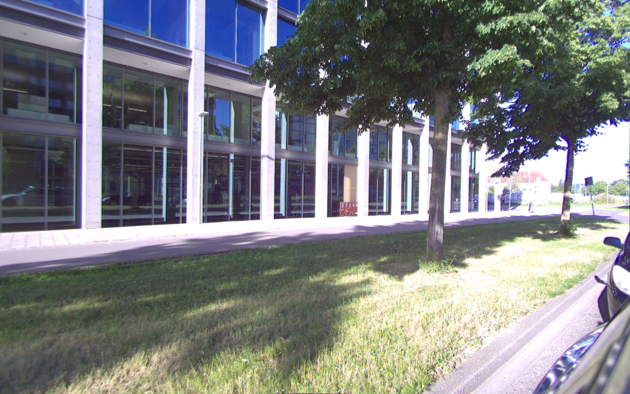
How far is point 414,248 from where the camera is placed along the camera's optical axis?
876 cm

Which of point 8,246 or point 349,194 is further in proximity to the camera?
point 349,194

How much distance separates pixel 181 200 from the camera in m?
15.6

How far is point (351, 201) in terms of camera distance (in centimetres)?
2272

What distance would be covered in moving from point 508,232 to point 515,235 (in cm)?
113

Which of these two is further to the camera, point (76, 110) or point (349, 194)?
point (349, 194)

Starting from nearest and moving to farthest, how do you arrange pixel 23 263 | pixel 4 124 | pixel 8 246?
1. pixel 23 263
2. pixel 8 246
3. pixel 4 124

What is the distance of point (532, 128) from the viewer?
1213 cm

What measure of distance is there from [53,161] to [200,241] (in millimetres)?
7617

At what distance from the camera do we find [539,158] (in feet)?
50.6

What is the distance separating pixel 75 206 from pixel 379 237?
12.9m

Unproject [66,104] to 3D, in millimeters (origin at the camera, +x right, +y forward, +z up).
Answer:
(-9494, 12675, 3331)

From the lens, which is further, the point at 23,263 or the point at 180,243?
the point at 180,243

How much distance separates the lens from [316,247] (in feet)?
30.1

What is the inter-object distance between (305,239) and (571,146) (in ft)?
37.0

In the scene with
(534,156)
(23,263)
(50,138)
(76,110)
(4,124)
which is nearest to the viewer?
(23,263)

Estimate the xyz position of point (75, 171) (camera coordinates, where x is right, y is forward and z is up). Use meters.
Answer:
(-9.33, 12.90, 0.84)

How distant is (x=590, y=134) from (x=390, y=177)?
15.6 m

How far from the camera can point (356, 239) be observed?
11049 millimetres

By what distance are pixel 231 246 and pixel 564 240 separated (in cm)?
1041

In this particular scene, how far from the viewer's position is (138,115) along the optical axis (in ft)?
77.8

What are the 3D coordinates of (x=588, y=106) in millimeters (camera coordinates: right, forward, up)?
(10348, 12141, 3094)

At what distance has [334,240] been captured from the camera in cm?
1064
